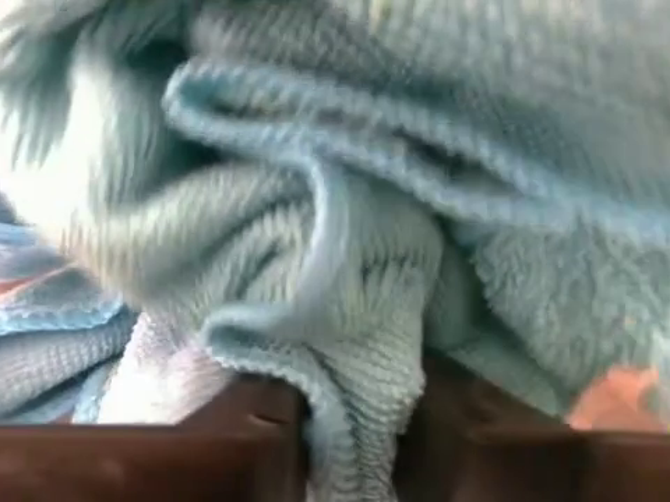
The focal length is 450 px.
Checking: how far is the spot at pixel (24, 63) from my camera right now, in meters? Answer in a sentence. From where the picture was taken, the spot at pixel (24, 63) is about 0.081 meters away.
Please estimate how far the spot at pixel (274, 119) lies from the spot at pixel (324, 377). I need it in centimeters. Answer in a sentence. Between the spot at pixel (274, 119) and the spot at pixel (324, 377), the distance is 4.7 centimeters.
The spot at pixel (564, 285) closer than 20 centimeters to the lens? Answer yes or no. yes
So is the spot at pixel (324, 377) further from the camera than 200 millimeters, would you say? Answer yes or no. no
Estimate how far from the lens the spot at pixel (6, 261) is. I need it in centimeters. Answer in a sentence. The spot at pixel (6, 261) lies at roughly 11.3 centimeters from the camera.
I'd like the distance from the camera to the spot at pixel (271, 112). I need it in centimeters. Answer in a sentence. The range from the camera to the spot at pixel (271, 112) is 8.4 centimeters.
